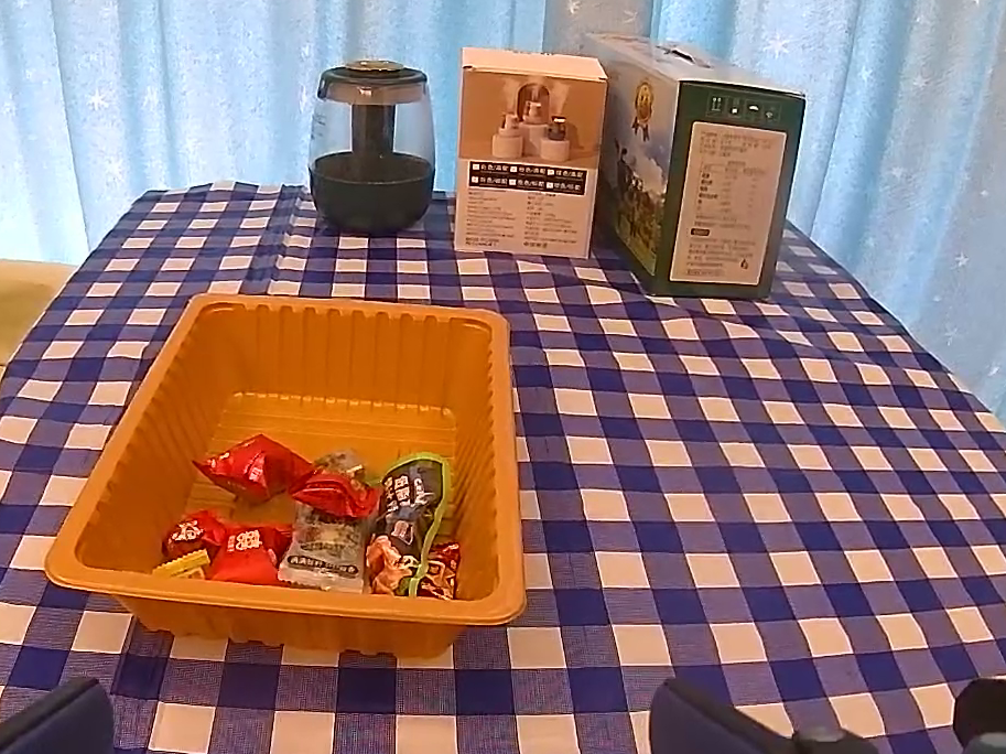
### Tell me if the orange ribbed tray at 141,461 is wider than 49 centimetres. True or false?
false

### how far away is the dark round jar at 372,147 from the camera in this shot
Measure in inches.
30.1 inches

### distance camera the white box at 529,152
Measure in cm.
71.1 centimetres

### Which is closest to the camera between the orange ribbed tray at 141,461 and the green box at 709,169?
the orange ribbed tray

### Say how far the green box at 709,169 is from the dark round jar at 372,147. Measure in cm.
32.5 centimetres

